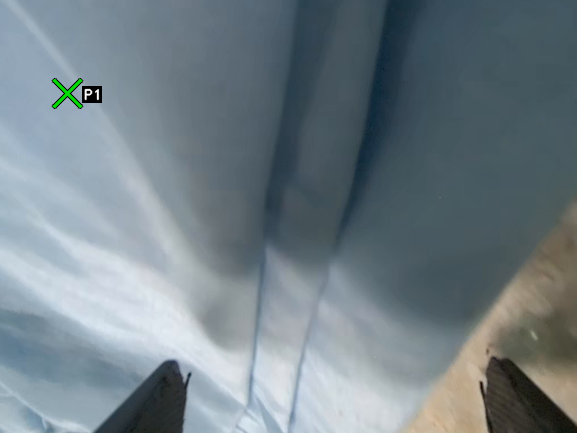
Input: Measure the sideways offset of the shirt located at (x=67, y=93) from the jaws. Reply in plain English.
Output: The TCP must translate sideways to align with the shirt located at (x=67, y=93), by 5.2 cm left.
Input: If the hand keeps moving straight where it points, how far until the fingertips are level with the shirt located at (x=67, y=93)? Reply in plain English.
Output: In the gripper's forward direction, the gap from the tips to the shirt located at (x=67, y=93) measures 1.4 cm.
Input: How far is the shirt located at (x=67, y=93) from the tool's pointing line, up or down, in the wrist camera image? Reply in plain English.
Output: In the gripper's frame, the shirt located at (x=67, y=93) sits relative to its pointing line, up or down, at 6.4 cm up.
